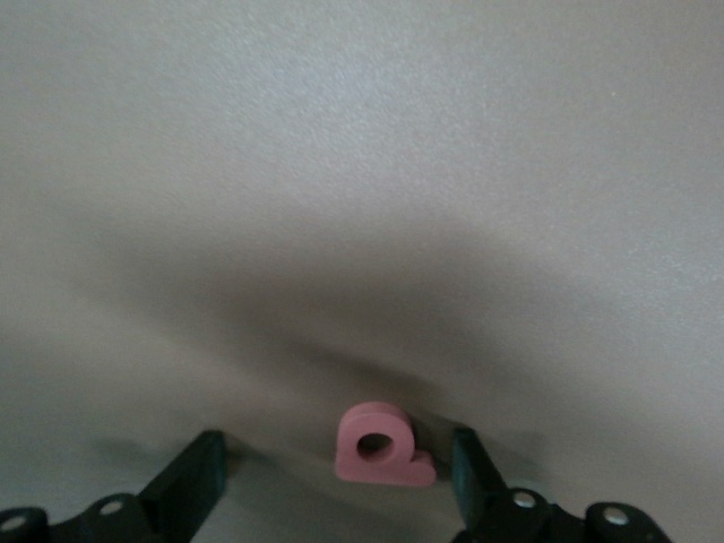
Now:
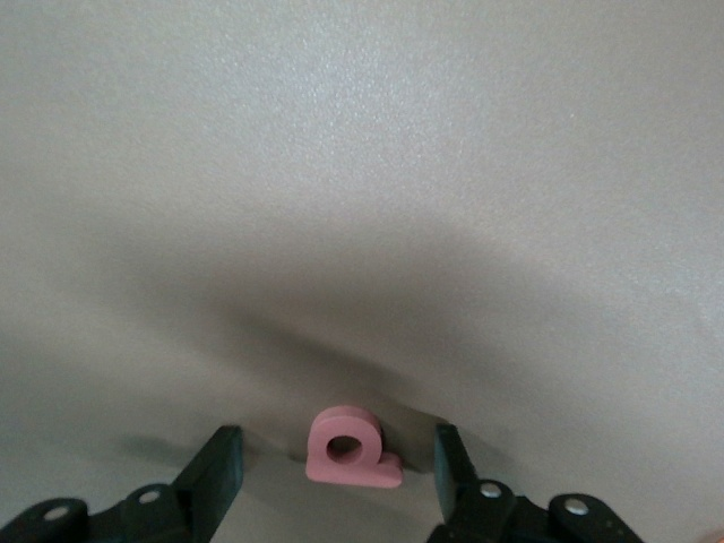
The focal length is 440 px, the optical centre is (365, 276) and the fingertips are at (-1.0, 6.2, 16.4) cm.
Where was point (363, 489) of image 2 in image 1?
[395, 488]
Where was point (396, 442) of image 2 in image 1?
[428, 440]
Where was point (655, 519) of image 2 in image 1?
[695, 530]
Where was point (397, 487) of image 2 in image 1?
[430, 486]
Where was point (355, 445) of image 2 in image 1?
[387, 443]
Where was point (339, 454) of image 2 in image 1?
[369, 452]
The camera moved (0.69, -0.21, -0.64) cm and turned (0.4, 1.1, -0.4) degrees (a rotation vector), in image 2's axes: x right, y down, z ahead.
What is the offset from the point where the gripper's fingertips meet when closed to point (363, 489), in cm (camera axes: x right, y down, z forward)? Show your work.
Same point in image 1: (395, 488)
Lens distortion: small
With the camera's turn undone = (395, 488) rotated by (-0.4, -1.1, 0.4) degrees = (385, 492)
Parallax in x = 385 − 363 = 22 px
Pixels from centre = 385 − 365 = 20 px
Depth = (focal length × move right − pixels from centre × move ahead) / parallax = (440 × 0.69 − 20 × (-0.64)) / 22 = (303.6 − (-12.8)) / 22 = 316.4 / 22 = 14.4 cm
Right of the camera = (x − centre x) × depth / focal length = (363 − 365) × 14.4 / 440 = -0.1 cm
Down from the camera = (y − centre y) × depth / focal length = (489 − 276) × 14.4 / 440 = 7.0 cm
From the fingertips = (right, down, depth) − fingertips = (-0.1, 7.0, 14.4) − (-1.0, 6.2, 16.4) = (0.9, 0.8, -2.0) cm
If I closed now, would that point be between the fingertips? yes
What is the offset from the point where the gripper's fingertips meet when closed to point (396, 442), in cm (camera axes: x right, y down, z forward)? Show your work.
Same point in image 1: (428, 440)
Lens distortion: small
With the camera's turn undone = (428, 440) rotated by (-0.4, -1.1, 0.4) degrees = (418, 443)
Parallax in x = 418 − 396 = 22 px
Pixels from centre = 418 − 365 = 53 px
Depth = (focal length × move right − pixels from centre × move ahead) / parallax = (440 × 0.69 − 53 × (-0.64)) / 22 = (303.6 − (-33.92)) / 22 = 337.52 / 22 = 15.3 cm
Right of the camera = (x − centre x) × depth / focal length = (396 − 365) × 15.3 / 440 = 1.1 cm
Down from the camera = (y − centre y) × depth / focal length = (442 − 276) × 15.3 / 440 = 5.8 cm
From the fingertips = (right, down, depth) − fingertips = (1.1, 5.8, 15.3) − (-1.0, 6.2, 16.4) = (2.1, -0.4, -1.1) cm
If I closed now, would that point be between the fingertips? maybe
